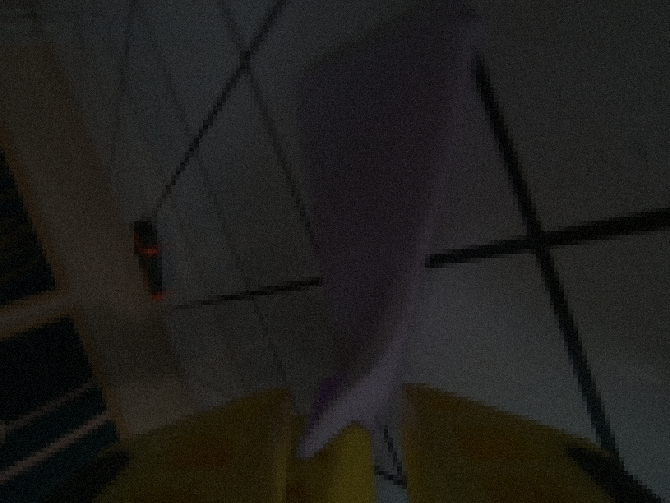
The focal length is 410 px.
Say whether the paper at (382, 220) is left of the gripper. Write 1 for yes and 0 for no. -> 0
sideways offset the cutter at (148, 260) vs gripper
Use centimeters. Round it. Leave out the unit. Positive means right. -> -21
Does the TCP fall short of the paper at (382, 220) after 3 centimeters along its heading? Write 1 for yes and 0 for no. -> 1
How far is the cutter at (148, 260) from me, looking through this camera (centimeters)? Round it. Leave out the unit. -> 46
